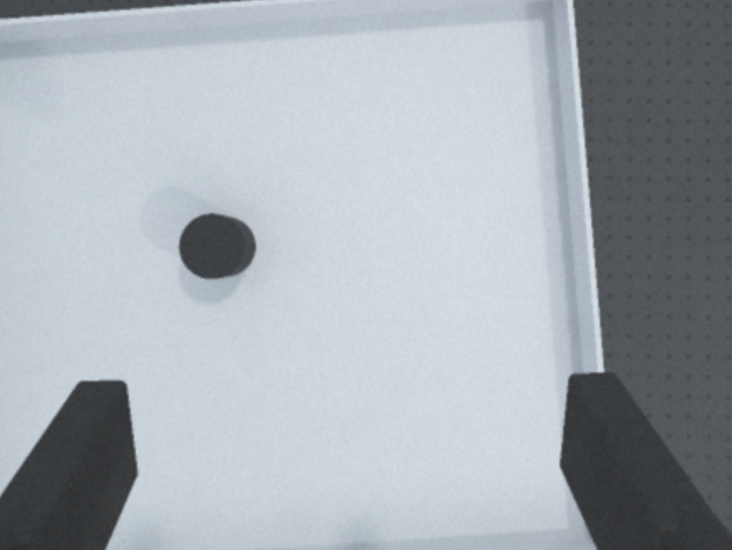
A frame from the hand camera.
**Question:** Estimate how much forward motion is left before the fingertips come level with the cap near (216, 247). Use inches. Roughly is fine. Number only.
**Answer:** 6

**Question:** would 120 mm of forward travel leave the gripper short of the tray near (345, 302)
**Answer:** Yes

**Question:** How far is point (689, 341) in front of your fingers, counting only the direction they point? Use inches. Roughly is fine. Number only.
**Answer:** 6

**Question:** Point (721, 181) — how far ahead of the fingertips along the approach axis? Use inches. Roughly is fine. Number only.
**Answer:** 7

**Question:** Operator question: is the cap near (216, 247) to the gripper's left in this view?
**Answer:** Yes

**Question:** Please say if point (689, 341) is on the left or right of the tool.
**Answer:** right

